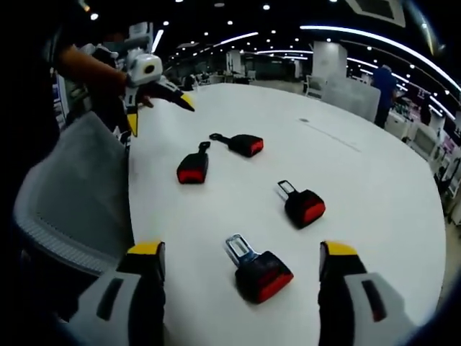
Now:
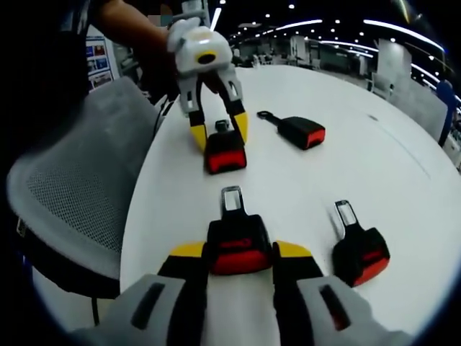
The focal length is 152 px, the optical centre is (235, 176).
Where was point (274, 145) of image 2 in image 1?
[226, 158]
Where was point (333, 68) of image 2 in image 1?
[269, 76]
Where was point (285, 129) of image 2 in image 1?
[233, 145]
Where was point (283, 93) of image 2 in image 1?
[225, 114]
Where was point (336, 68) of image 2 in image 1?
[272, 75]
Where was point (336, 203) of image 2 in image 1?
[279, 183]
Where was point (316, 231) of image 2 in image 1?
[270, 202]
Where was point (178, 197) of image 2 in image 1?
[171, 205]
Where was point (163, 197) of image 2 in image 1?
[159, 208]
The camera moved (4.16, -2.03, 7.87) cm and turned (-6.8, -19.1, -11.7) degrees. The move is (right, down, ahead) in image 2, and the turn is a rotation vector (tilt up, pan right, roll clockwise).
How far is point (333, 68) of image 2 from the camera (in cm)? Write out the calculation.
In image 1: (269, 76)
Lens distortion: too large to triangulate
Estimated depth ≈ 344.3 cm
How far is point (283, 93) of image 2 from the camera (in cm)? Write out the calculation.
In image 1: (225, 114)
Lens distortion: too large to triangulate
Estimated depth ≈ 43.1 cm
